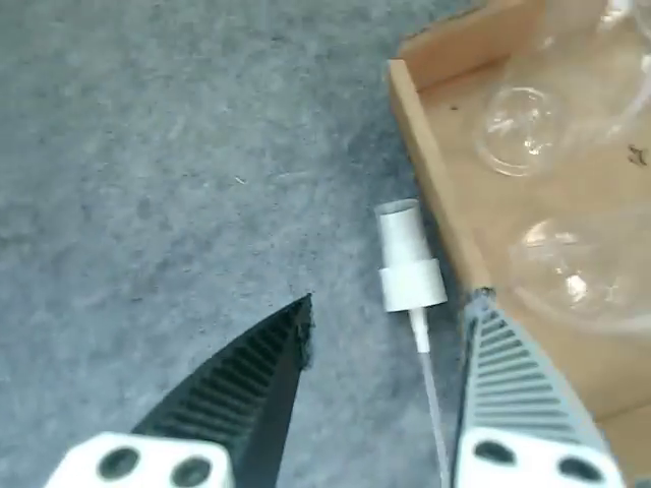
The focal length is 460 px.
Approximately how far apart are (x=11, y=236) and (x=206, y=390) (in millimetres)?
162

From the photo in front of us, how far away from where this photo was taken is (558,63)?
18.2 centimetres

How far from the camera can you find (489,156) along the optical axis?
0.18 meters

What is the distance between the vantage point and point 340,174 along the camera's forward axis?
0.19 meters

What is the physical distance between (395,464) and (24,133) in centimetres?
21.3

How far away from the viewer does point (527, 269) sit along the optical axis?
18.1 centimetres

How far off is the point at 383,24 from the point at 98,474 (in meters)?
0.18

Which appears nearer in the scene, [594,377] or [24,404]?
[594,377]

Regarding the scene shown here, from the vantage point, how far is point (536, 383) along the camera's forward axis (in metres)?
0.09

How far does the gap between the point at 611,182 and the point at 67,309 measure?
0.23 m

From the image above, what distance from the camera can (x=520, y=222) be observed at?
0.597 ft

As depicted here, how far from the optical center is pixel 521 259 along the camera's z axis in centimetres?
18.1

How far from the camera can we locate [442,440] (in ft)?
0.60

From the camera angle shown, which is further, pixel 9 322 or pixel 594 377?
pixel 9 322

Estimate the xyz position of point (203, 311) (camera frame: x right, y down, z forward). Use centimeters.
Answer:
(-5.1, 2.9, 19.5)

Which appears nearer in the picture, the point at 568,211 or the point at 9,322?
the point at 568,211

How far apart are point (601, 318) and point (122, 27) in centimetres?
23.2

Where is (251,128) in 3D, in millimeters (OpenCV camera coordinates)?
(-31, -49, 195)

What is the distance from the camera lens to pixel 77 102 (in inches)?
7.99

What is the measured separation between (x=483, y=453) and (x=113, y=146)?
0.19 metres

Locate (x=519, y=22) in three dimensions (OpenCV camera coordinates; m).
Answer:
(0.068, -0.077, 0.161)
